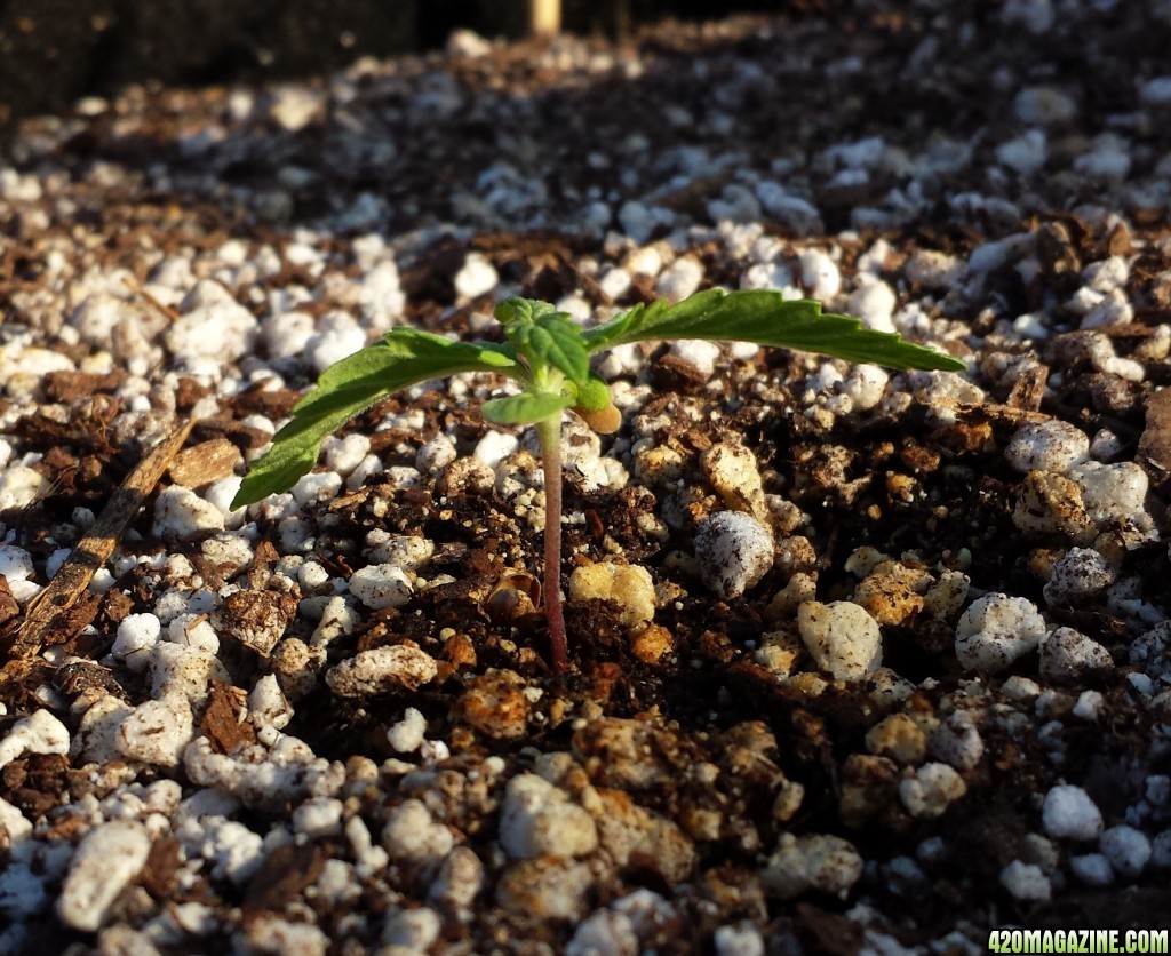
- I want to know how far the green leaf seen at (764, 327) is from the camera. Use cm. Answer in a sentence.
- Measured from the camera, the green leaf seen at (764, 327) is 12.3 cm away.
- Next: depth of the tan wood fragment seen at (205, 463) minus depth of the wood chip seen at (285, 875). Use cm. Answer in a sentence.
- Measured from the camera, the tan wood fragment seen at (205, 463) sits behind the wood chip seen at (285, 875) by 4.0 cm.
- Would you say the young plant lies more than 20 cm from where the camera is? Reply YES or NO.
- NO.
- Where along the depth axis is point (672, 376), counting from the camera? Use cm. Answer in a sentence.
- In camera coordinates, point (672, 376) has a depth of 16.5 cm.
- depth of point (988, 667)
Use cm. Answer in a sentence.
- Point (988, 667) is at a depth of 13.6 cm.
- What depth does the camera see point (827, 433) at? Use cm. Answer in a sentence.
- Point (827, 433) appears at a camera distance of 15.8 cm.
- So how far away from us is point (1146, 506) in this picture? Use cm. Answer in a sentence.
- The distance between the lens and point (1146, 506) is 14.7 cm.
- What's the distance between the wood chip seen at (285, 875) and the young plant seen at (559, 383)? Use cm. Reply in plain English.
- Straight-line distance, the wood chip seen at (285, 875) to the young plant seen at (559, 383): 3.8 cm.
